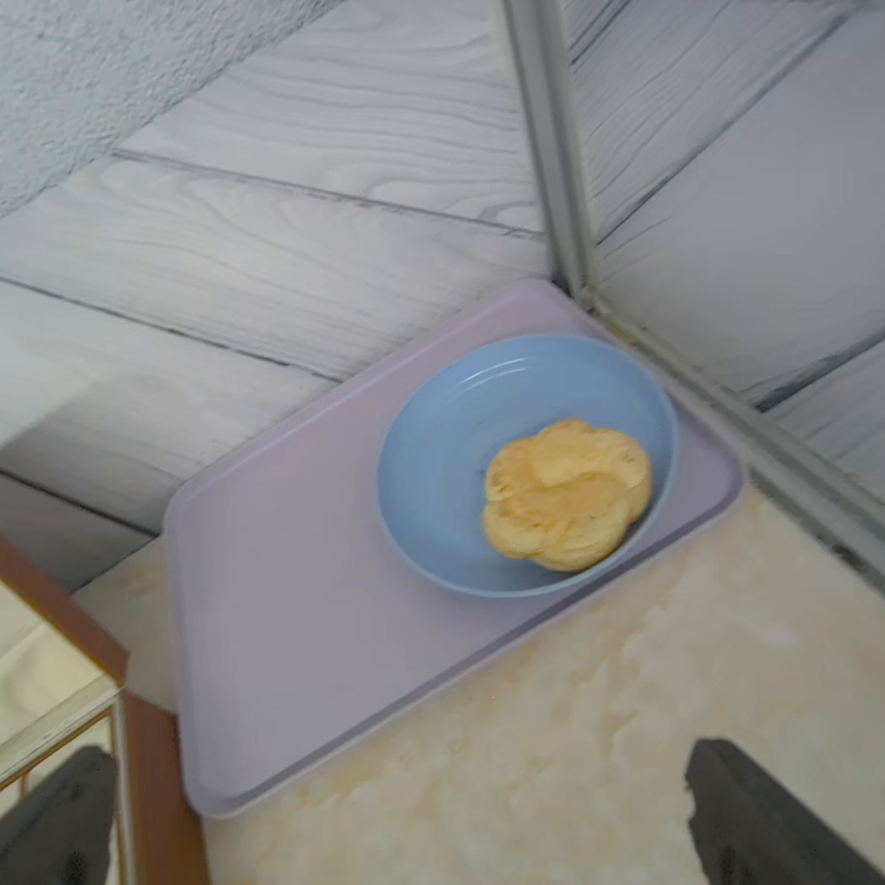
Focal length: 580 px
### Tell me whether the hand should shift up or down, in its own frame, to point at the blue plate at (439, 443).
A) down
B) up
A)

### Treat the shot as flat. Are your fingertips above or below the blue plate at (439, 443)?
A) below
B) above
A)

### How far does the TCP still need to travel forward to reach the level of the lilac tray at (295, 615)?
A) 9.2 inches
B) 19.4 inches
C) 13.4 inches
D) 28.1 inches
A)

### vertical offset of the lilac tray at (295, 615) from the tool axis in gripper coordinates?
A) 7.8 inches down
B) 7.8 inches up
A)

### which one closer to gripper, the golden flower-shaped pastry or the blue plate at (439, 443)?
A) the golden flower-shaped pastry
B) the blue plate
A)

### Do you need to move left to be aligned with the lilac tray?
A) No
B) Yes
B)

